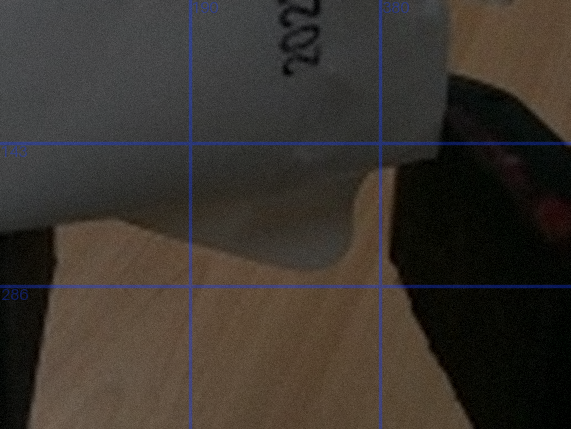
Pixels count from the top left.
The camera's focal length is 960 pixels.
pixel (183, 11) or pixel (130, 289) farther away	Pixel (130, 289)
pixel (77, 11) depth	0.070 metres
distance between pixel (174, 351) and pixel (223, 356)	0.012 metres
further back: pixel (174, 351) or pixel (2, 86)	Pixel (174, 351)
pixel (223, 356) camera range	0.243 metres
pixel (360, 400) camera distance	0.237 metres
